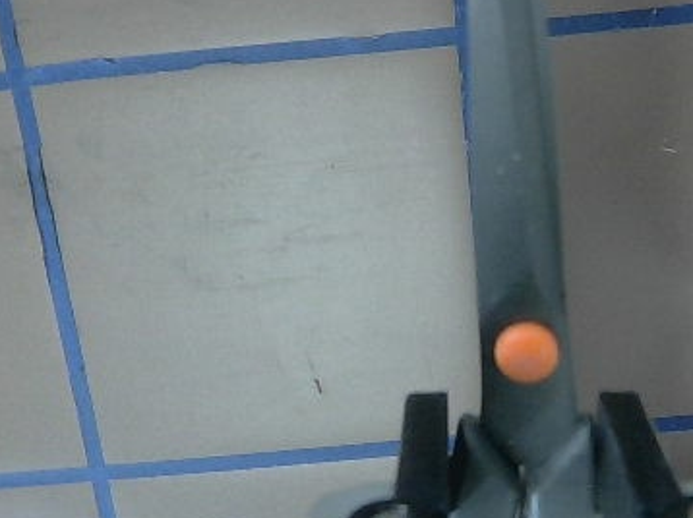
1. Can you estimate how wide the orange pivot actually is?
1.0cm
